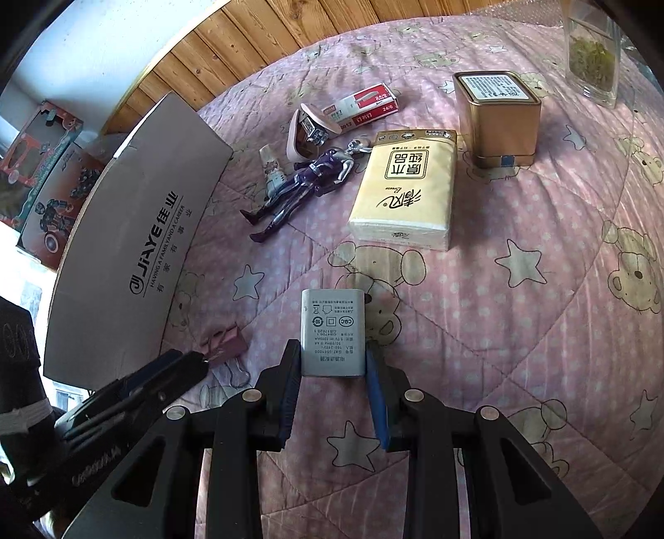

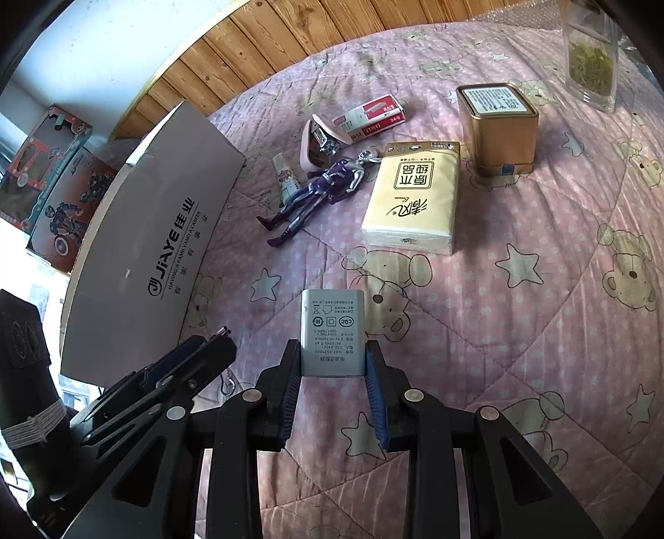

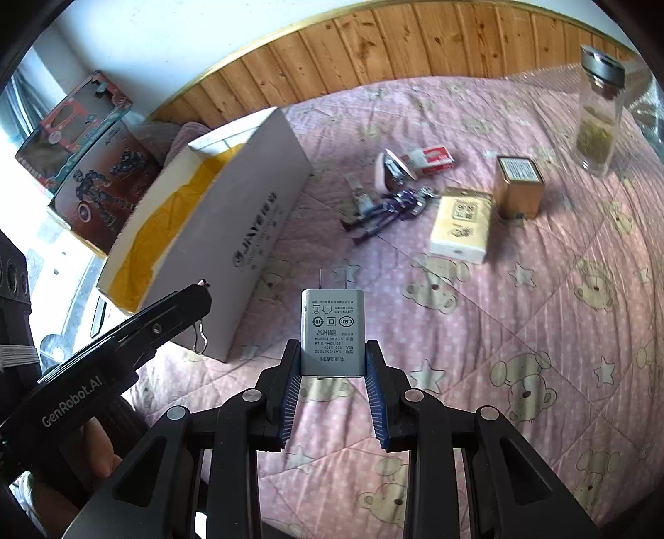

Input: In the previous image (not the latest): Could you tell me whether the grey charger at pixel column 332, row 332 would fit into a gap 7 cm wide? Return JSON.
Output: {"estimate": true}
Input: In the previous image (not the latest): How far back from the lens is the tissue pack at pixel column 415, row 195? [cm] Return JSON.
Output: {"estimate_cm": 13.1}
